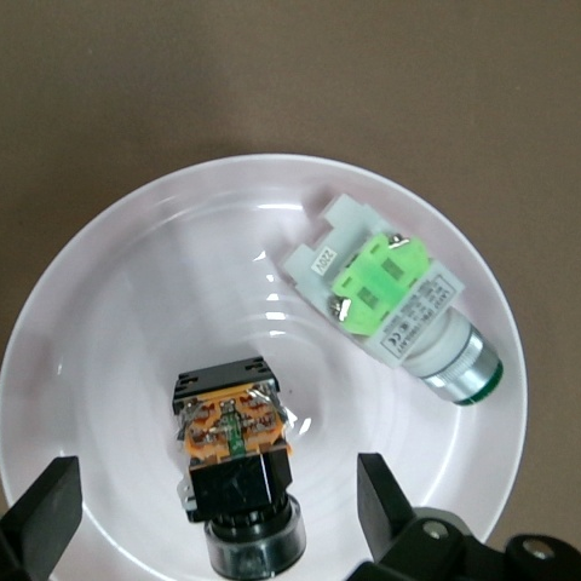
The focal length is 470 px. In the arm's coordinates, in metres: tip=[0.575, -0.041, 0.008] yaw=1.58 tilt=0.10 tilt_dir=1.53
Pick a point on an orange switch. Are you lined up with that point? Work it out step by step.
Orange switch: pixel (229, 452)
Going straight down, the gripper lands at: (218, 462)
Gap right in the image ≈ 0.002 m
Gap up in the image ≈ 0.011 m
Image right, in the arm's axes = (cos(yaw), sin(yaw)) = (cos(1.58), sin(1.58)) = (-0.009, 1.000)
Image up, in the arm's axes = (-sin(yaw), cos(yaw)) = (-1.000, -0.009)
Move = gap right · image right + gap up · image up = 0.002 · (-0.009, 1.000) + 0.011 · (-1.000, -0.009) = (-0.011, 0.002) m
New position = tip + move = (0.575, -0.041) + (-0.011, 0.002) = (0.564, -0.039) m
Distance to move = √((-0.011)² + 0.002²) = 0.011 m
Lined up (within 0.02 m)? 0.011 < 0.02, so yes
